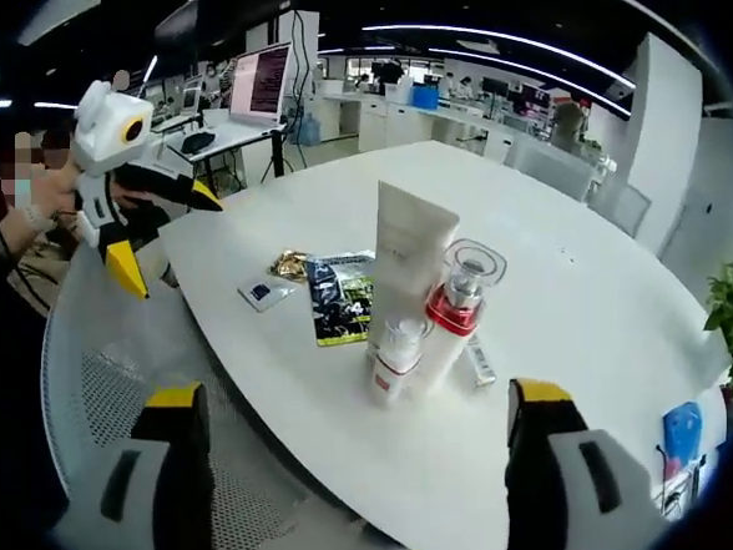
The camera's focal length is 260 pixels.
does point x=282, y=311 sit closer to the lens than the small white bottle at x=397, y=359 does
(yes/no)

no

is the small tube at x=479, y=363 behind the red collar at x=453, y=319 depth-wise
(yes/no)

yes

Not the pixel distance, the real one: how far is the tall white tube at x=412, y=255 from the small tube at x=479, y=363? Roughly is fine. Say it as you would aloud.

one hundred fifty-five millimetres

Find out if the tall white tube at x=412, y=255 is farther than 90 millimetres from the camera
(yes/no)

yes

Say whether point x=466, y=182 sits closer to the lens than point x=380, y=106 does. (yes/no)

yes

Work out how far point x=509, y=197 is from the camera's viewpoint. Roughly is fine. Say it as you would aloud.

six hundred sixty-nine millimetres

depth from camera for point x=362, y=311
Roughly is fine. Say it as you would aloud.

three hundred twenty-four millimetres

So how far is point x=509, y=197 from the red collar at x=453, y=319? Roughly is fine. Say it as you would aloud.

six hundred seventy-one millimetres

